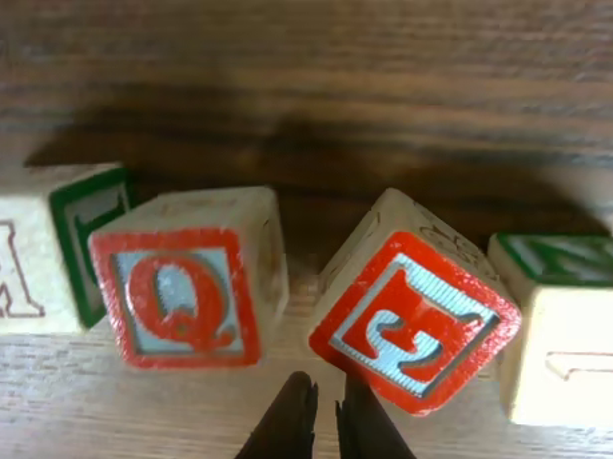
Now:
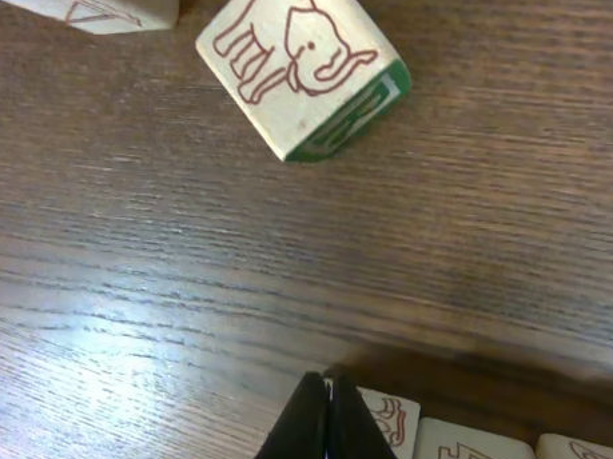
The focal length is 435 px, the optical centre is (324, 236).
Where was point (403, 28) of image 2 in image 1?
out of view
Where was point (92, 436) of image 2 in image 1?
out of view
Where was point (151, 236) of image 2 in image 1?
out of view
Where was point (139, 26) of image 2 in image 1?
out of view
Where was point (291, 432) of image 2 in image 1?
on the gripper
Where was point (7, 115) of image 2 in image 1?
out of view
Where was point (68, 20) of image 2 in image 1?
out of view
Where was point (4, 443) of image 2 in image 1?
out of view
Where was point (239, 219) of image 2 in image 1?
out of view
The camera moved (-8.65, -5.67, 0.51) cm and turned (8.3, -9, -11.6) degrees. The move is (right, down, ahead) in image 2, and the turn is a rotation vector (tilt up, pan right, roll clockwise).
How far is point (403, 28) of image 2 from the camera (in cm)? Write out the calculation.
Match in image 1: out of view, so can't triangulate
Depth ~ 10.7 cm
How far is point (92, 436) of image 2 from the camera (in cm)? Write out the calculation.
Match in image 1: out of view, so can't triangulate
Depth ~ 15.7 cm
